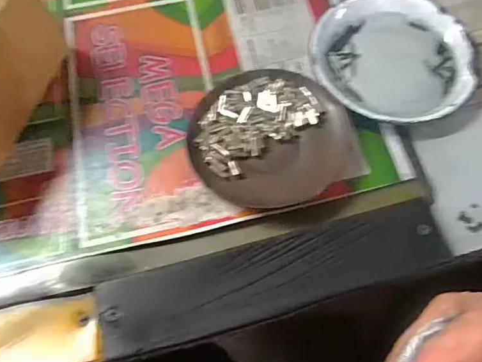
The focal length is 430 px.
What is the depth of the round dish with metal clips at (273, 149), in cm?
32.2
